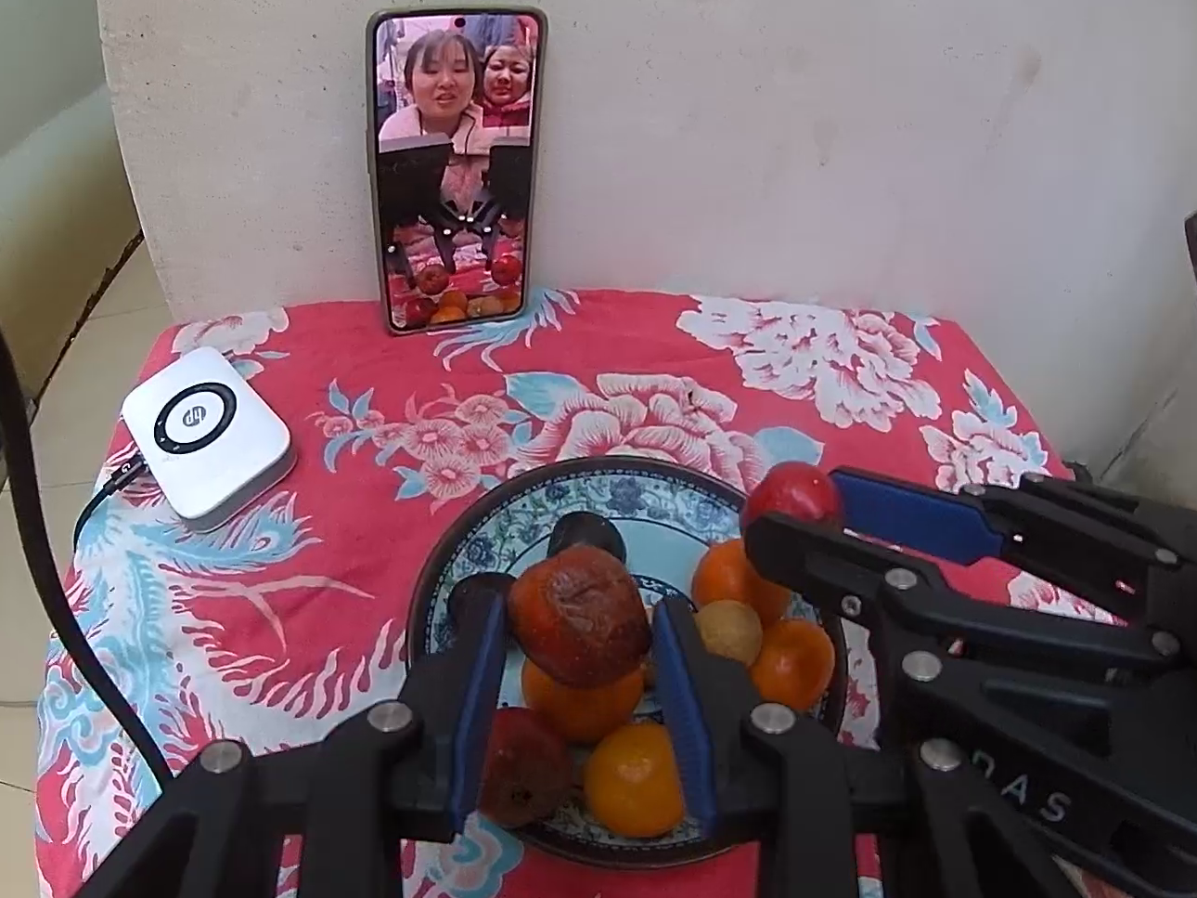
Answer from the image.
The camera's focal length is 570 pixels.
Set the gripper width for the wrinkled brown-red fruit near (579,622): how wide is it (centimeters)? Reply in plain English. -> In reality, the wrinkled brown-red fruit near (579,622) is 2.7 centimeters wide.
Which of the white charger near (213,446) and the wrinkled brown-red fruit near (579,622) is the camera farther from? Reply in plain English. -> Checking the white charger near (213,446) against the wrinkled brown-red fruit near (579,622), the farther from the camera turns out to be the white charger.
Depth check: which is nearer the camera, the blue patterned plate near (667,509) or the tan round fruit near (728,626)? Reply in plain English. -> Depth-wise, of the blue patterned plate near (667,509) and the tan round fruit near (728,626), the nearer is the tan round fruit.
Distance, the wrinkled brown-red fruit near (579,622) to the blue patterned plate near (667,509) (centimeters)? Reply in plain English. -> The straight-line distance between the wrinkled brown-red fruit near (579,622) and the blue patterned plate near (667,509) is 11.5 centimeters.
